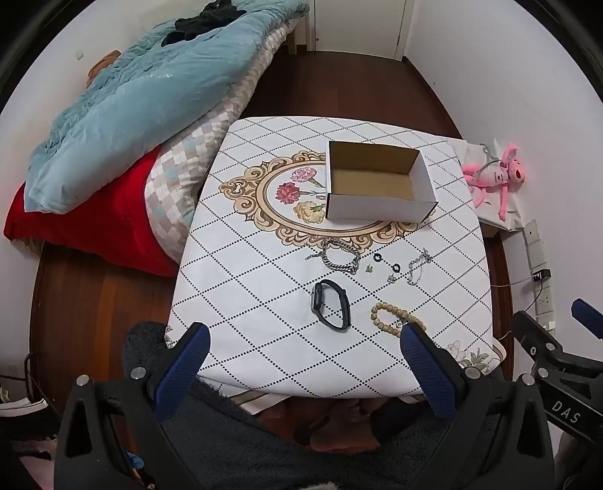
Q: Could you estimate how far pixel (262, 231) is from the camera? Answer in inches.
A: 14.8 inches
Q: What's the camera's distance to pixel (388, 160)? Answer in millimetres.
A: 386 millimetres
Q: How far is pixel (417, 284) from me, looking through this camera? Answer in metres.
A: 0.337 metres
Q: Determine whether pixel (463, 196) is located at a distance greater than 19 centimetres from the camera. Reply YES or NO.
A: YES
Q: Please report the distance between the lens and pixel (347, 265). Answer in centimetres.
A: 35.2 centimetres
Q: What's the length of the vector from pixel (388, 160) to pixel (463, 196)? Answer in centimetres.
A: 19.0 centimetres
